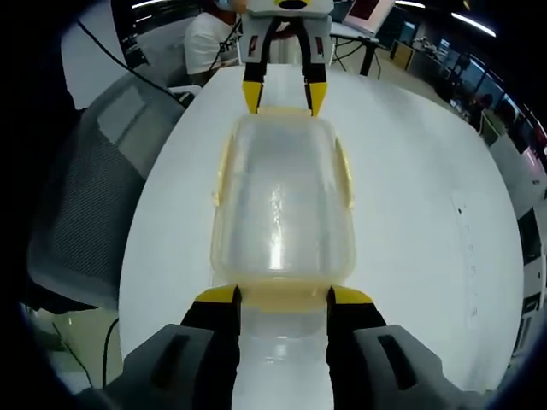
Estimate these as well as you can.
how far away is the spot at pixel (192, 131) from the spot at pixel (178, 173)
(Unit: centimetres)
approximately 10.3 centimeters
Checking: how far is the spot at pixel (181, 245) from my camera right now? (Unit: centimetres)
approximately 20.4 centimeters
does the spot at pixel (178, 173) sit further than 50 centimeters away from the lens
no
Tell me if the spot at pixel (311, 216) is beyond 8 centimeters from the camera.
yes
How much greater is the camera distance to the spot at pixel (376, 211) than to the spot at pixel (291, 320)? (Unit: centimetres)
approximately 5.6 centimeters
What depth would a depth sensor at the camera report for the spot at pixel (192, 131)? (Unit: centimetres)
approximately 29.6 centimeters
